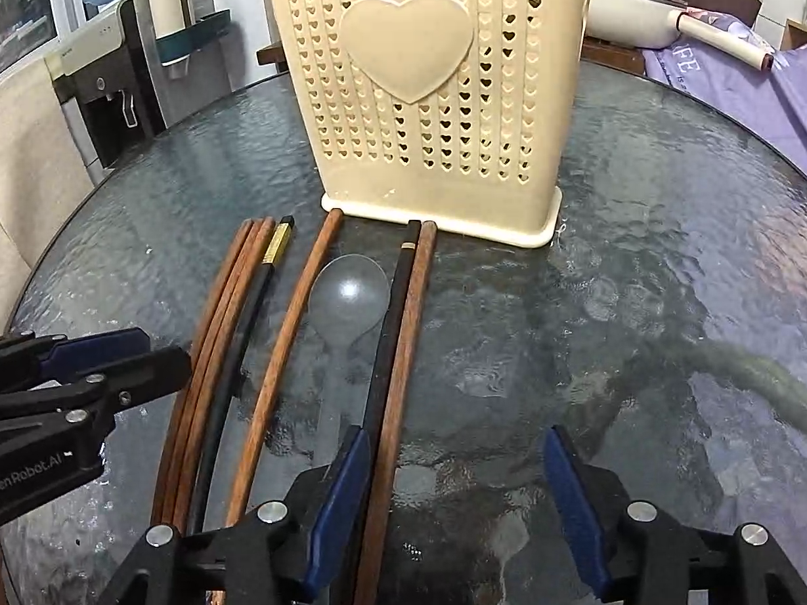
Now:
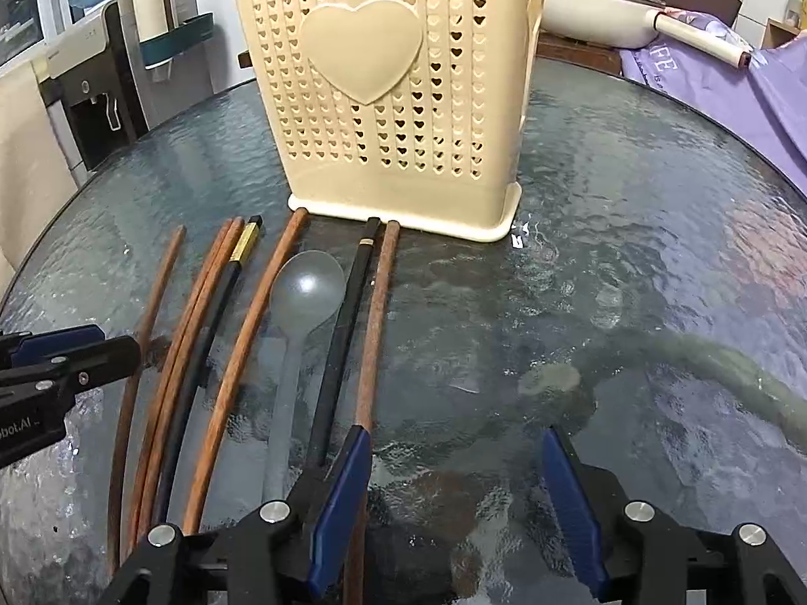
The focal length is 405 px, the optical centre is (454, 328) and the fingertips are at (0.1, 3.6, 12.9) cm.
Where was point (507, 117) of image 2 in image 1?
[556, 119]
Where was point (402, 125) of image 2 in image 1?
[448, 125]
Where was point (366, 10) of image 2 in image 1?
[412, 5]
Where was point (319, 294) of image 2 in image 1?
[361, 301]
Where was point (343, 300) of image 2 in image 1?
[387, 308]
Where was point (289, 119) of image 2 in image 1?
[325, 117]
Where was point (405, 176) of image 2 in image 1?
[448, 178]
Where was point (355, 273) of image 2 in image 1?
[399, 278]
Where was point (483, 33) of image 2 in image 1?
[537, 34]
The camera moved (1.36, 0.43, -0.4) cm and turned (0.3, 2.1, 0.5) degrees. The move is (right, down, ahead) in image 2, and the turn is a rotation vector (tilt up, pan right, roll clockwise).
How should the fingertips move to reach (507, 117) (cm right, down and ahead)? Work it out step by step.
Match in image 1: (556, 119)
Lens distortion: too large to triangulate
Estimated depth ≈ 15.0 cm
Right of the camera ≈ 2.2 cm
Down from the camera ≈ -8.7 cm
Offset = (right, down, depth) − fingertips = (2.2, -8.7, 15.0) − (0.1, 3.6, 12.9) = (2.1, -12.3, 2.1) cm
Is that point where the fingertips would close? no
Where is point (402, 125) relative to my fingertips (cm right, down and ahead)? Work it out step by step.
Match in image 1: (448, 125)
Lens distortion: too large to triangulate
Estimated depth ≈ 16.5 cm
Right of the camera ≈ -2.3 cm
Down from the camera ≈ -9.2 cm
Offset = (right, down, depth) − fingertips = (-2.3, -9.2, 16.5) − (0.1, 3.6, 12.9) = (-2.4, -12.8, 3.6) cm
Is that point where the fingertips would close? no
